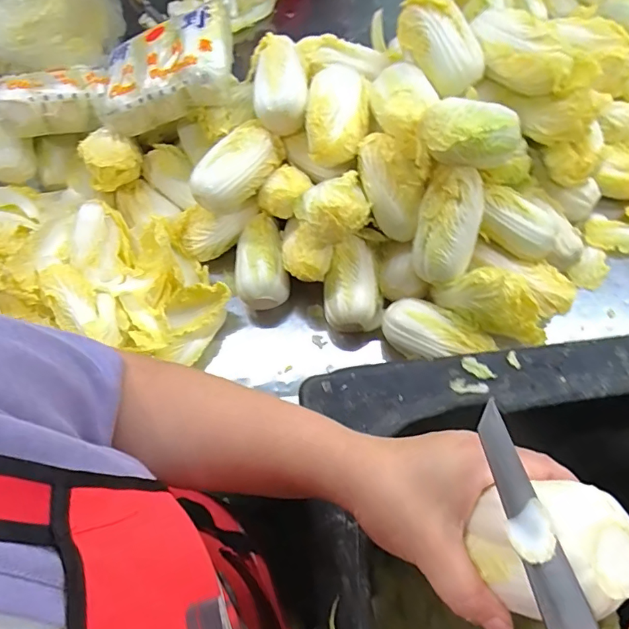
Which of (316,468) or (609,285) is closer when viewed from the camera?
(316,468)

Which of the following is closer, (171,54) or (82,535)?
(82,535)

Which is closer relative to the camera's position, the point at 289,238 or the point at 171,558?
the point at 171,558

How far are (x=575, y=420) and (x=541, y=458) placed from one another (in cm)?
18.6

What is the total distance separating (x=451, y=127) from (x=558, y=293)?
0.757 ft

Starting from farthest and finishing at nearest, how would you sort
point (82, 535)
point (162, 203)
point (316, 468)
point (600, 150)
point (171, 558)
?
point (162, 203) > point (600, 150) > point (316, 468) > point (171, 558) > point (82, 535)

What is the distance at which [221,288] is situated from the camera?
62.0 centimetres

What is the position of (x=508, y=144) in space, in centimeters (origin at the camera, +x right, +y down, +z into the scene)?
(21.7, -19.0, 53.1)

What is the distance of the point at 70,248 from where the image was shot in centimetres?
62.3

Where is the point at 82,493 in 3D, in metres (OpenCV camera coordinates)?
(-0.100, 0.077, 0.205)

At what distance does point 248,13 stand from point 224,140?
1.889 ft

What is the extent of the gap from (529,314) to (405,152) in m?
0.234

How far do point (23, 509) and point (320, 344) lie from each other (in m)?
0.466

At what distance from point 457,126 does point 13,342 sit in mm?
451

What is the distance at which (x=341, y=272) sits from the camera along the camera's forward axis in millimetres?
604

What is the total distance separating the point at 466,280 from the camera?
0.533m

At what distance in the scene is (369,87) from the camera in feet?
2.055

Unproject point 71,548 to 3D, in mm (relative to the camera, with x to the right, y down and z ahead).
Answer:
(-96, 92, 187)

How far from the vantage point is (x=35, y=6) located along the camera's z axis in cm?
74.7

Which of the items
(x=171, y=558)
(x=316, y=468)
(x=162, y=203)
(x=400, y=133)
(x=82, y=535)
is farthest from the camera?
(x=162, y=203)

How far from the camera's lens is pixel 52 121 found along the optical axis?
658 mm

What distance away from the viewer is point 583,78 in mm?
556

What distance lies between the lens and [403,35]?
603 millimetres
